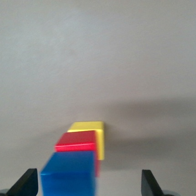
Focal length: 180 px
TCP centering move for the red block near (75, 142): 2.2 centimetres left; 1.4 centimetres up.
the blue block near (68, 184) separation from fingertips: 2.4 centimetres.
end-effector offset to the yellow cube near (89, 128): 1.0 centimetres left; 1.9 centimetres up; 10.9 centimetres forward.
